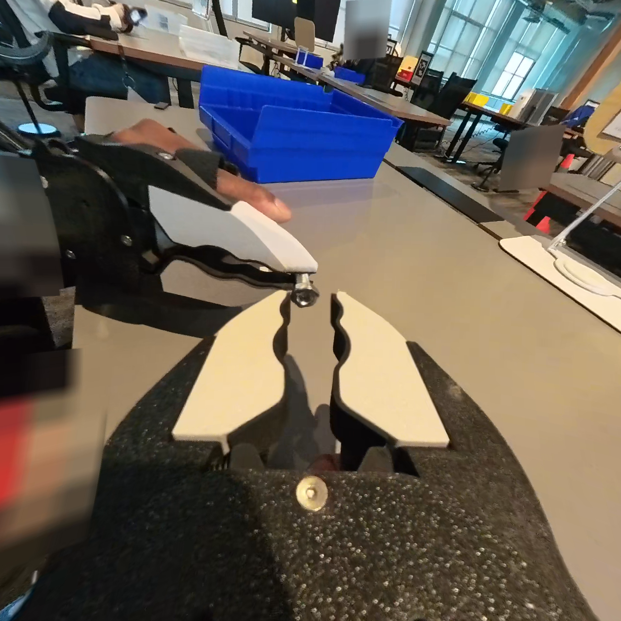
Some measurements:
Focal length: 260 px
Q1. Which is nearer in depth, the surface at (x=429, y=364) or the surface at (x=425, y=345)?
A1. The surface at (x=429, y=364).

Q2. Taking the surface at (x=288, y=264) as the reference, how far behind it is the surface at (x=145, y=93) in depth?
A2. 1.258 meters.

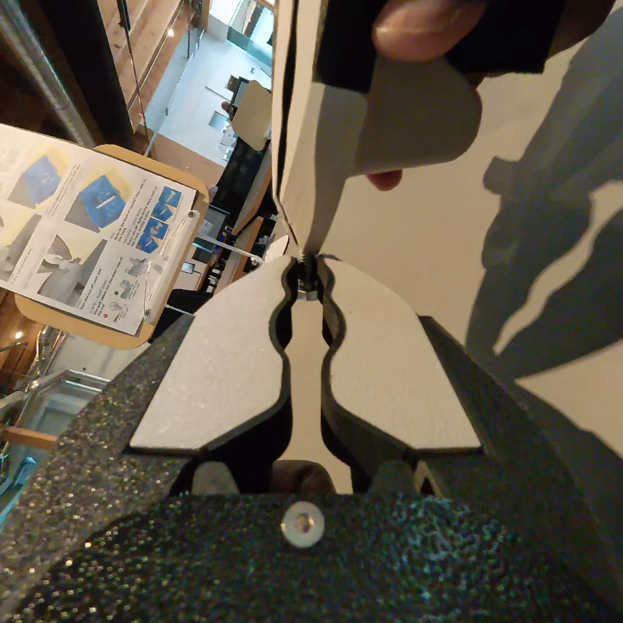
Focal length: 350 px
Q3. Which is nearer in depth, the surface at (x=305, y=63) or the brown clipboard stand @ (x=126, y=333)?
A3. The surface at (x=305, y=63).

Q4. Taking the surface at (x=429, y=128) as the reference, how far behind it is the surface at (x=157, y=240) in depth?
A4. 0.511 meters.

